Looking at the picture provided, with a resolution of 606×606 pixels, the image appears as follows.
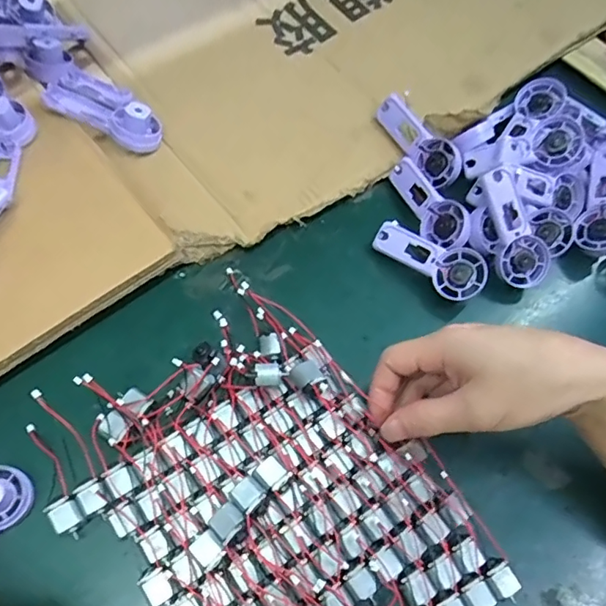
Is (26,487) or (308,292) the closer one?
(26,487)

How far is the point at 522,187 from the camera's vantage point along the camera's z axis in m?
0.425

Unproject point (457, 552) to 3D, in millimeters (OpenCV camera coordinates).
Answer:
(101, 163, 319)

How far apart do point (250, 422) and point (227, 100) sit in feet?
0.991

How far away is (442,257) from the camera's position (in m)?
0.416

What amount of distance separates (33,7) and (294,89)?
0.773 feet

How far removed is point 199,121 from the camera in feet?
1.616

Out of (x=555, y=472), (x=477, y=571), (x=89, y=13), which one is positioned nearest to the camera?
(x=477, y=571)

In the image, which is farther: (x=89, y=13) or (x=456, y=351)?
(x=89, y=13)

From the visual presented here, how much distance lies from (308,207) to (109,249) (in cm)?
16.0

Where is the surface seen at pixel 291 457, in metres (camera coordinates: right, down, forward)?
(-0.008, 0.105, 0.342)

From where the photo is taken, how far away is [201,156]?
47.5cm

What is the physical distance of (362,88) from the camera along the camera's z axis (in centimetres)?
50.8

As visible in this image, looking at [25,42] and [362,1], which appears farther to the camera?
[362,1]

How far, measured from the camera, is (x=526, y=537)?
0.345m

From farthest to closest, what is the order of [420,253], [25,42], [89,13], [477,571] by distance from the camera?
[89,13]
[25,42]
[420,253]
[477,571]

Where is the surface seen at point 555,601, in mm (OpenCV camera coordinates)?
(170, 200, 320)

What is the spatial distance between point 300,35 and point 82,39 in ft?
0.650

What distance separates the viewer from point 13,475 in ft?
1.094

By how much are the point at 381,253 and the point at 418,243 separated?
0.102 ft

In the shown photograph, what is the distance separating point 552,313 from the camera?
42.8cm

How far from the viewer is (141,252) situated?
0.397 meters

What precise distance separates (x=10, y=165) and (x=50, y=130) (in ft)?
0.140
